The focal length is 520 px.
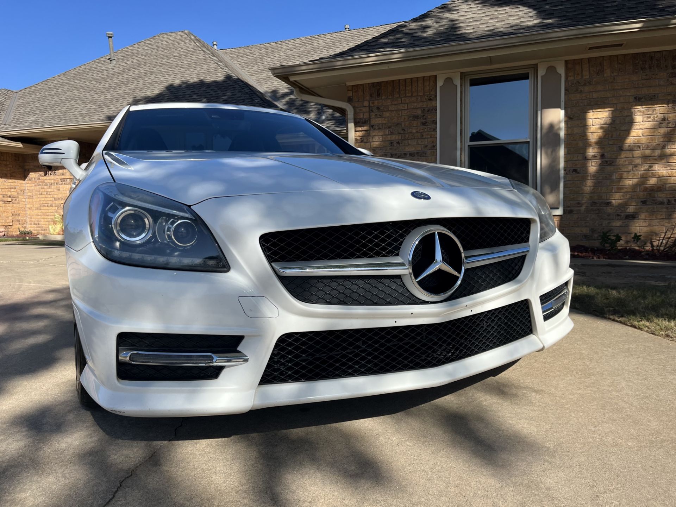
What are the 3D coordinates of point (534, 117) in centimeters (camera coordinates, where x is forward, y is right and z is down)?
(750, 282, -196)

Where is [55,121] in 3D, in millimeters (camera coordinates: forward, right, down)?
(13180, -7132, -3323)

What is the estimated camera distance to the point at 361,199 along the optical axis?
1927 millimetres

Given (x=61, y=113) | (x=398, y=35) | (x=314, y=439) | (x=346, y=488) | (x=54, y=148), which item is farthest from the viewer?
(x=61, y=113)

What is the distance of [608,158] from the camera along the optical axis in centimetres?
723

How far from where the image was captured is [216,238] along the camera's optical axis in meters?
1.76

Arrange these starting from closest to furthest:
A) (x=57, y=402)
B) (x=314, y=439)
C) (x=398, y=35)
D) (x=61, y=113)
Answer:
(x=314, y=439), (x=57, y=402), (x=398, y=35), (x=61, y=113)

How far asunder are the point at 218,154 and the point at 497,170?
20.1 ft

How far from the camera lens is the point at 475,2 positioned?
27.9 feet

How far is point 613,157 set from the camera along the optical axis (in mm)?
7207

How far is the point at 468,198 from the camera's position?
215 cm

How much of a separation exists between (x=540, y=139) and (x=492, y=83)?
1111 mm

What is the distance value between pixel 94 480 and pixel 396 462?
1.04m

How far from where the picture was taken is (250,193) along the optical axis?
6.16ft

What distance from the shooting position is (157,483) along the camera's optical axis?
174 centimetres

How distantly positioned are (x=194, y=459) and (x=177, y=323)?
56 centimetres

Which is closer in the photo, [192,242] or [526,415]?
[192,242]

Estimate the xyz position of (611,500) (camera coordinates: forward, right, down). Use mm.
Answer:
(1612, 844, 762)

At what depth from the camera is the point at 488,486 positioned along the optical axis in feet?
5.54

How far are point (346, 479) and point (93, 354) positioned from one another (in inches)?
37.6

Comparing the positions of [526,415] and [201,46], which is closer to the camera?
[526,415]

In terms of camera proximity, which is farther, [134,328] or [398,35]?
[398,35]

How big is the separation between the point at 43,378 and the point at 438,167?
240 centimetres
